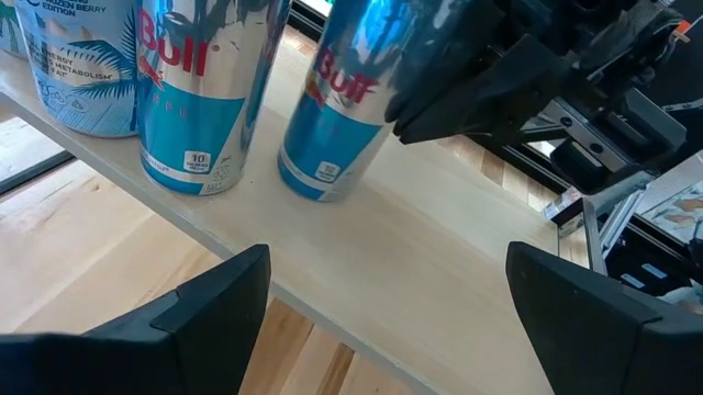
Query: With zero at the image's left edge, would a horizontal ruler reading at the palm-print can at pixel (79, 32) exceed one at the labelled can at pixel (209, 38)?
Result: No.
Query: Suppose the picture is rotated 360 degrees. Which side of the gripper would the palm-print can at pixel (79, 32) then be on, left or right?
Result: Left.
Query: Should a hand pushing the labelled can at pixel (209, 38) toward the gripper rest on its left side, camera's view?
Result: Yes.
